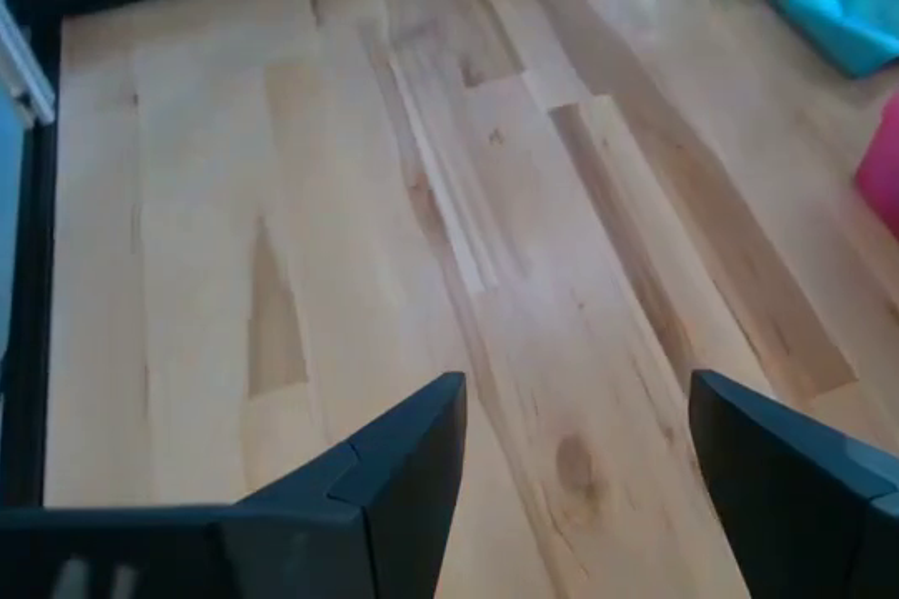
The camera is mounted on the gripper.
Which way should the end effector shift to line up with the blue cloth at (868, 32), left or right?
right
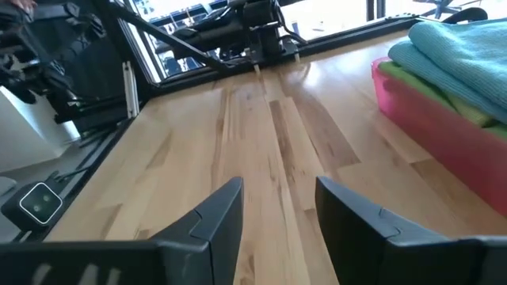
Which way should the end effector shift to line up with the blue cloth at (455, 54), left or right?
right
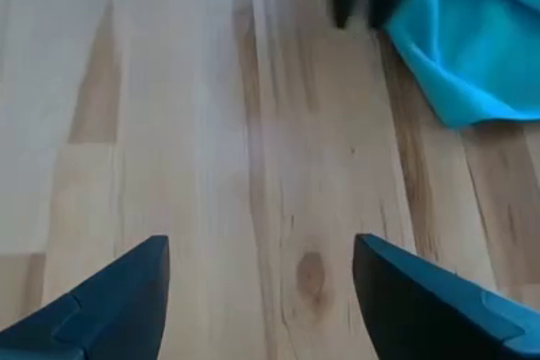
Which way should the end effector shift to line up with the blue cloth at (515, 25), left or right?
right
